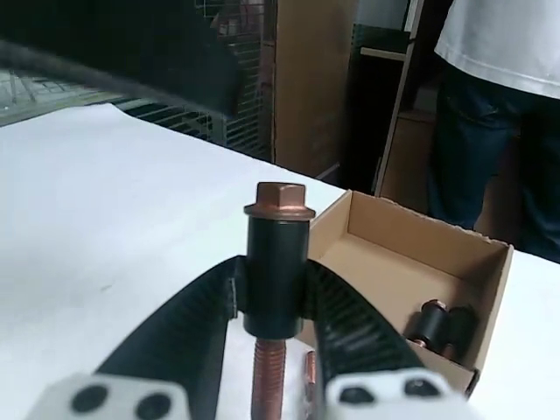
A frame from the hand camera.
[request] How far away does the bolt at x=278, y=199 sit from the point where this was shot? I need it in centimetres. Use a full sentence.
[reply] From the lens, the bolt at x=278, y=199 is about 13.3 cm away.
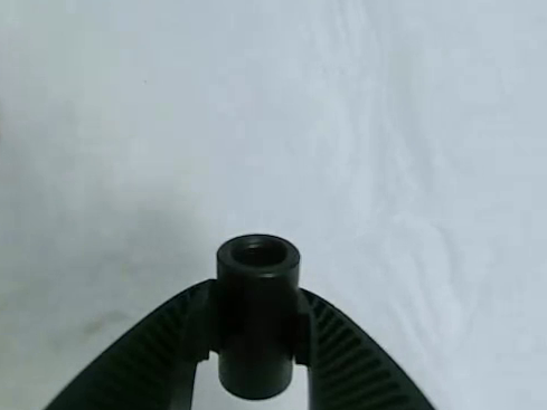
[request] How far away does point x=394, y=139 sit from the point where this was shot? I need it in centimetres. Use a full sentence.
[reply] From the lens, point x=394, y=139 is about 18.6 cm away.
